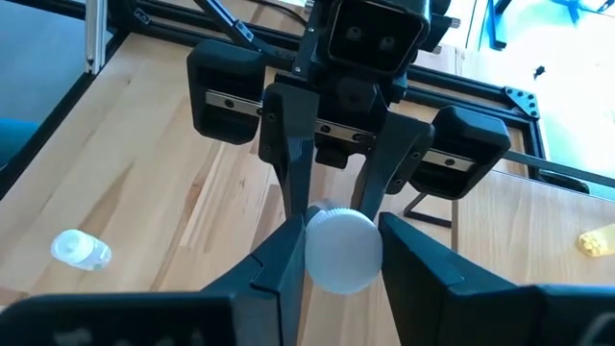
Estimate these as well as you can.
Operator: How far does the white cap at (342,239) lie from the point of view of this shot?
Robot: 9.8 centimeters
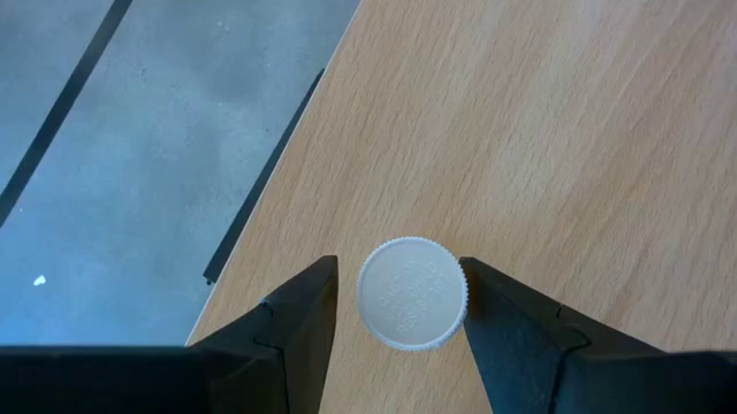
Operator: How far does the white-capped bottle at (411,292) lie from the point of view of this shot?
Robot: 8.1 centimeters
